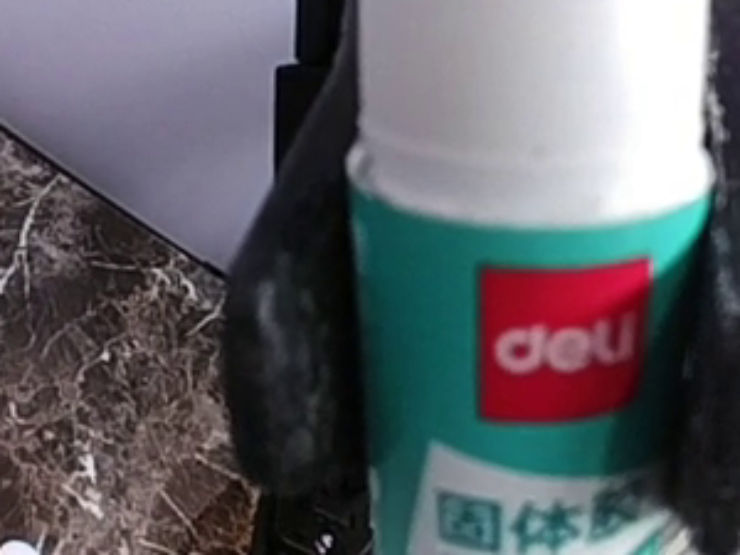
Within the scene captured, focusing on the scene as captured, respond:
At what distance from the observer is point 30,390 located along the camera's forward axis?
19.28 inches

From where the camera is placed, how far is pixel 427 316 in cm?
5.3

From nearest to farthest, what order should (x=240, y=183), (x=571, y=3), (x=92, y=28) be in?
1. (x=571, y=3)
2. (x=92, y=28)
3. (x=240, y=183)

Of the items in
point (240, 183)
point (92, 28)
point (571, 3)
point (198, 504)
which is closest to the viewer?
point (571, 3)

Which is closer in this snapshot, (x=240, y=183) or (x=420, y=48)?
(x=420, y=48)

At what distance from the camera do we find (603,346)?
51 mm

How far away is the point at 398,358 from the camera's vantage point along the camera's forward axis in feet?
0.181

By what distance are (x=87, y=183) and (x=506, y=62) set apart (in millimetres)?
749

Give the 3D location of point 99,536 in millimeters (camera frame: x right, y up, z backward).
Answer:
(-152, -146, -446)

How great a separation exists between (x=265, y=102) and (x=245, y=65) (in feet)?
0.117

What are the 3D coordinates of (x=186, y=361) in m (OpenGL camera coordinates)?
(-0.132, -0.061, -0.602)

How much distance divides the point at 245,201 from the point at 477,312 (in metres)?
0.704

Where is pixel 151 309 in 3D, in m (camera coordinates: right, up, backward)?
(-0.163, -0.026, -0.623)

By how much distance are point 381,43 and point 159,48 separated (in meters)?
0.676

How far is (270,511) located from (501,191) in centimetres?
52.1

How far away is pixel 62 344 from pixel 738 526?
53.5 centimetres

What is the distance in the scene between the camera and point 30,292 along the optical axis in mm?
549

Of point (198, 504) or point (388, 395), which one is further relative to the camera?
point (198, 504)

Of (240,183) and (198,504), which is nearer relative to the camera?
(198,504)

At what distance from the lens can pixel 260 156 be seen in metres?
0.720

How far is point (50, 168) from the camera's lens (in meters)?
0.659

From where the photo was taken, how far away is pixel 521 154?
0.047 m

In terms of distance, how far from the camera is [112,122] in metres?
0.713
